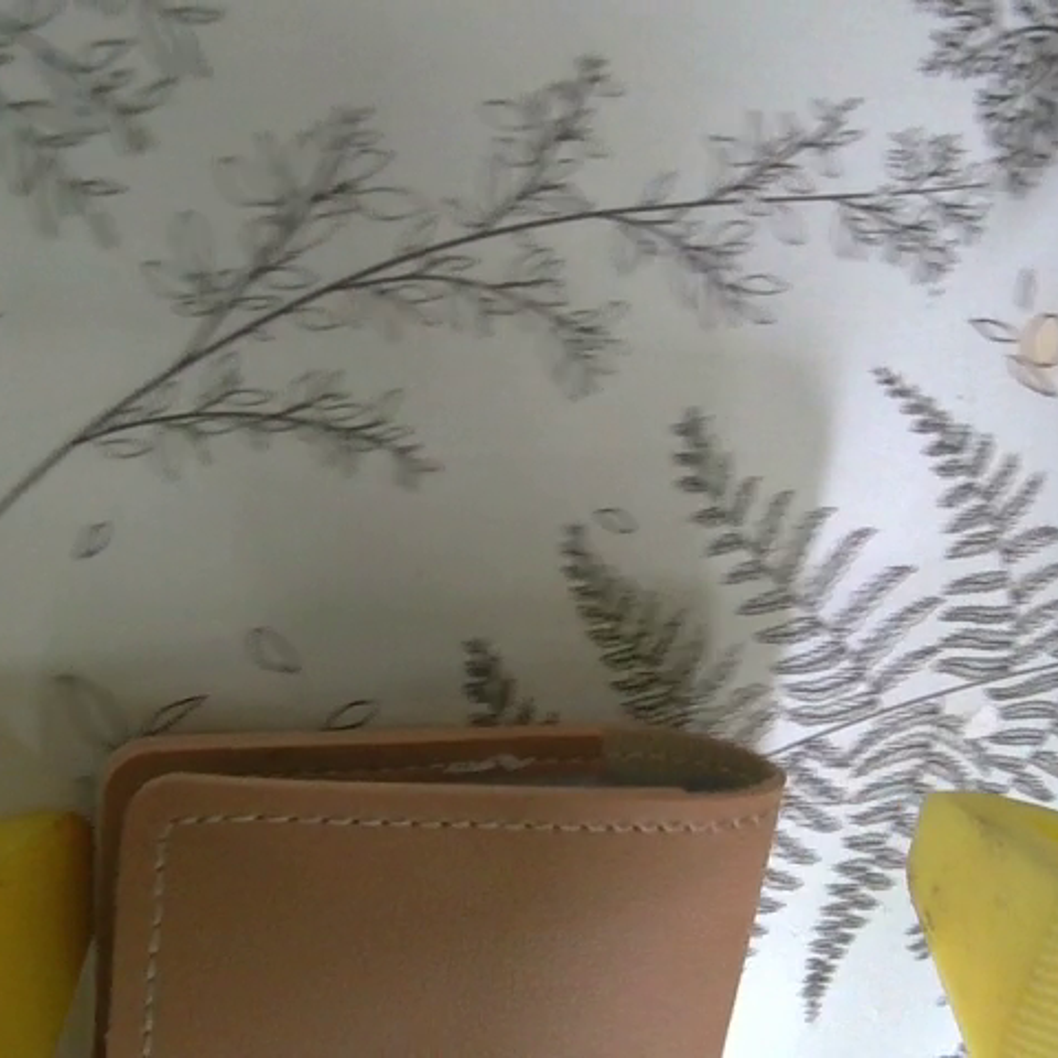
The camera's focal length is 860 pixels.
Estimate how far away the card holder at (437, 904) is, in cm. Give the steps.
Physical size ≈ 7.1 cm
Edges: (100, 892), (759, 892)
Size in the image = 759 - 100 = 659 px
Depth = focal length · physical size / size in the image = 860 · 7.1 / 659 = 9.3 cm
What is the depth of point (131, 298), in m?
0.08
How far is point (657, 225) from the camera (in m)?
0.10
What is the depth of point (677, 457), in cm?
10.5
